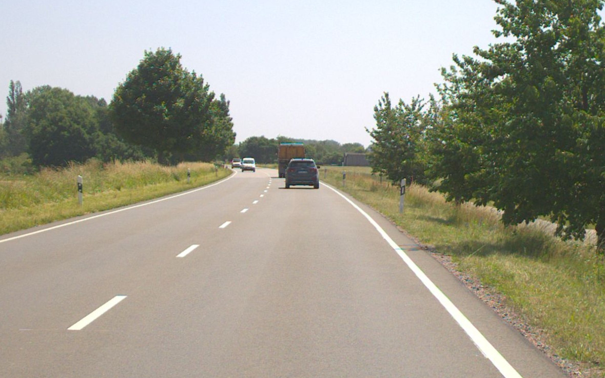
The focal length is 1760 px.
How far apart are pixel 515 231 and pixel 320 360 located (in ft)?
75.2

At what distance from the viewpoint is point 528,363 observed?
43.3ft

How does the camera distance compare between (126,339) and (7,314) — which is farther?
(7,314)

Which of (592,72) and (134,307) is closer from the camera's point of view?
(134,307)

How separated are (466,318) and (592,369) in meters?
3.86

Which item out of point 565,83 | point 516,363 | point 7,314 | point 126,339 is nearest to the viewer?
point 516,363

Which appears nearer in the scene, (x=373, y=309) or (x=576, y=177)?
(x=373, y=309)

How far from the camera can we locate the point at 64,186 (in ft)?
184

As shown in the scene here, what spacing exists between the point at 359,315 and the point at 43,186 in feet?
118

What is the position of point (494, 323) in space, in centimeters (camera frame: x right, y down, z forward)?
(180, 125, 1645)

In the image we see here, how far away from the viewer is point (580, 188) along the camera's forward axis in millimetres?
32120

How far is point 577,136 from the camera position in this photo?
104ft

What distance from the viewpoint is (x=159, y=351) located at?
13851 mm

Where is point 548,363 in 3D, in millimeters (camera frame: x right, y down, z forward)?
(1850, 1302, 13165)

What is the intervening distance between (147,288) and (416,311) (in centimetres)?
406

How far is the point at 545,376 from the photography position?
12.4 metres

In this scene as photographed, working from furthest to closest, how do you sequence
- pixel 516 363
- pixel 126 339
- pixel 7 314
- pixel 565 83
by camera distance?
pixel 565 83
pixel 7 314
pixel 126 339
pixel 516 363

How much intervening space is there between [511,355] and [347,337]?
6.01 feet

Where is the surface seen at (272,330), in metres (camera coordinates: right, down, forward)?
(-0.27, 1.24, 15.53)

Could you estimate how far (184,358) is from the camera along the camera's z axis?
1343cm

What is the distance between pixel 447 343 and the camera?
14.6 meters

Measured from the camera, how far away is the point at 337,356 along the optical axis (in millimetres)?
13577

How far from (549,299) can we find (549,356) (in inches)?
256
